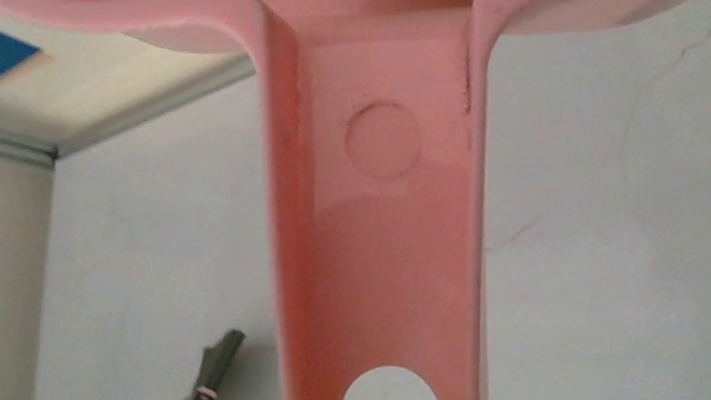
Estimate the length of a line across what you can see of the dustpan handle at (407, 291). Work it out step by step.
Physical size ≈ 2.5 cm
Endpoints: (279, 301), (481, 286)
Size in pixels = √((481 - 279)² + (301 - 286)²) = 203 px
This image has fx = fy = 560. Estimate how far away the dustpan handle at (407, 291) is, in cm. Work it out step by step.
Distance from the camera = focal length × physical size / size in pixels = 560 × 2.5 / 203 = 6.9 cm
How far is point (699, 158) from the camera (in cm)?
34.7
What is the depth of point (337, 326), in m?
0.073
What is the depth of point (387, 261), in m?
0.071
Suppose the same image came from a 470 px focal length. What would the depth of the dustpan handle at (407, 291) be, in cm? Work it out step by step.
Distance from the camera = focal length × physical size / size in pixels = 470 × 2.5 / 203 = 5.8 cm
